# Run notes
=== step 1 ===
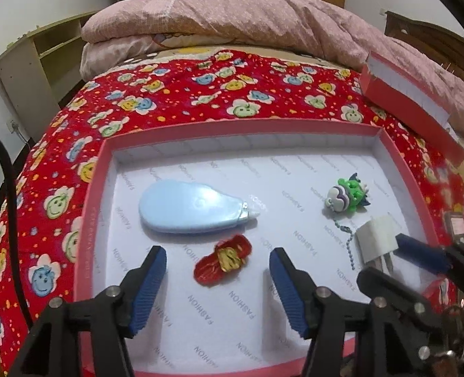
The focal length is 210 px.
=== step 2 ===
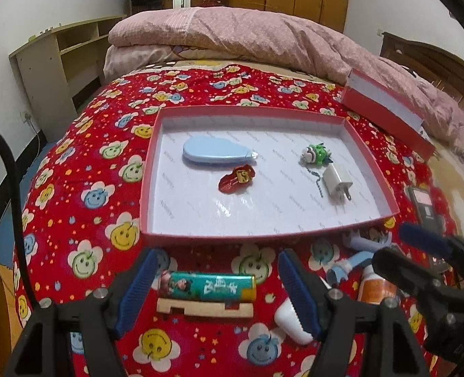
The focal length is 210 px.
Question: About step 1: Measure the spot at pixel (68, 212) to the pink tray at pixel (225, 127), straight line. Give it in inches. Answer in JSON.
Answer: {"result_in": 6.1}

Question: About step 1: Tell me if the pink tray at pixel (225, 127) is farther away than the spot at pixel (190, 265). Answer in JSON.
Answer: {"result": true}

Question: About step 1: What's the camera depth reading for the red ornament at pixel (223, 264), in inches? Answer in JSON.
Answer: {"result_in": 4.6}

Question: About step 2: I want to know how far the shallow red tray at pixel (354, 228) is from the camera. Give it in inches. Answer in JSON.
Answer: {"result_in": 7.2}

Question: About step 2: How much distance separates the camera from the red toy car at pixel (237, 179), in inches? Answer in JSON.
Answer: {"result_in": 8.2}

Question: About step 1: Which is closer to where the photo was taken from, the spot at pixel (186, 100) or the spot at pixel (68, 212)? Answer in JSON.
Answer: {"result": "spot at pixel (68, 212)"}

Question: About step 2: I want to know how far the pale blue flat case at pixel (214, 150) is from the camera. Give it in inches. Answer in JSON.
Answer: {"result_in": 9.0}

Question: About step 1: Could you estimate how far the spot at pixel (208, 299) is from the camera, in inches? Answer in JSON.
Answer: {"result_in": 4.7}

